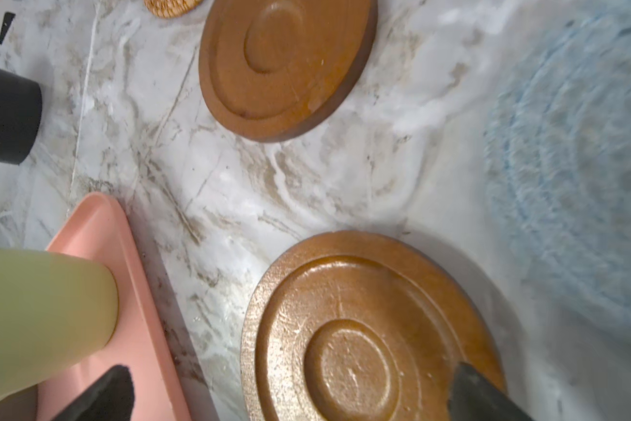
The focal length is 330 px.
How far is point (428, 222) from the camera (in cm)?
13.1
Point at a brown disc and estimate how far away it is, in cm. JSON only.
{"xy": [363, 326], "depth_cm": 13.5}
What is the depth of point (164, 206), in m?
0.22
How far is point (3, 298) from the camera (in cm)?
16.9
